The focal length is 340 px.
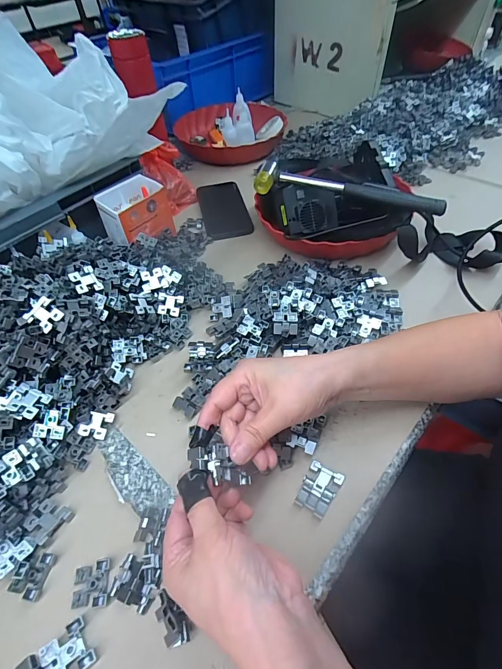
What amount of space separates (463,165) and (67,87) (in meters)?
0.71

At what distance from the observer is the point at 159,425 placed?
0.37 meters

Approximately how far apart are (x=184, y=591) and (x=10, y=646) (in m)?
0.17

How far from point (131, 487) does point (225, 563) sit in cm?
16.4

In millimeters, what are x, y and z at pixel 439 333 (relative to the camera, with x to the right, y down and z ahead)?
(181, -1, 332)

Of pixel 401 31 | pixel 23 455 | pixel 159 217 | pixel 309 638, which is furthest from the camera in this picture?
pixel 401 31

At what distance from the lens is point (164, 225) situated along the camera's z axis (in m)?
0.53

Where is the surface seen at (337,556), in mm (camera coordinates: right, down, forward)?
(72, 185, 285)

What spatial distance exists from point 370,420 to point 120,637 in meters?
0.28

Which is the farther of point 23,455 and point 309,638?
point 23,455

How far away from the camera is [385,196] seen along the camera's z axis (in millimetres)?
461

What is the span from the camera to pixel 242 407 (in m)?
0.29

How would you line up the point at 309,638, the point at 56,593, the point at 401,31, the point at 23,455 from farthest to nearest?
the point at 401,31
the point at 23,455
the point at 56,593
the point at 309,638

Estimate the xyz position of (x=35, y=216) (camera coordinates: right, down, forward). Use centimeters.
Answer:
(-27.3, -14.9, 43.9)

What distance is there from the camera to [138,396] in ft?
1.29

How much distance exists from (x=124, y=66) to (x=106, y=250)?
40.9 cm

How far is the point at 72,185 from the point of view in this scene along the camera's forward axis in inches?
18.49

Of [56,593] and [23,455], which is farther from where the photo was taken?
[23,455]

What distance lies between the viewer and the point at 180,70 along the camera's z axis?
798 mm

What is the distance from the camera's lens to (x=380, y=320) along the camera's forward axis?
0.43m

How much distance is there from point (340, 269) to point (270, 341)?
0.549ft

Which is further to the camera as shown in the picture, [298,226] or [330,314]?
[298,226]

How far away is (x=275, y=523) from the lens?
0.999ft
